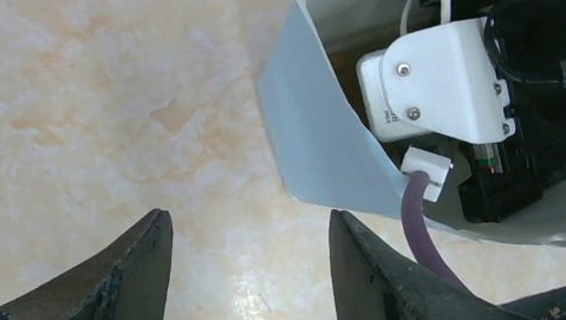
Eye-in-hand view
Q: Would the spot at (157, 90) be more than 30 centimeters from the camera in this shot?
A: yes
Q: Which is nearer in depth, the spot at (180, 117) or the spot at (441, 180)?
A: the spot at (441, 180)
Q: distance camera the spot at (170, 103)
A: 46 centimeters
Q: Estimate the distance that separates the spot at (157, 90) and the spot at (259, 302).
A: 21 centimeters
Q: How much larger is the depth of the spot at (259, 302) than that of the spot at (486, 73)?
A: 22 centimeters
Q: Estimate the camera's range to the spot at (512, 50).
A: 24 centimeters
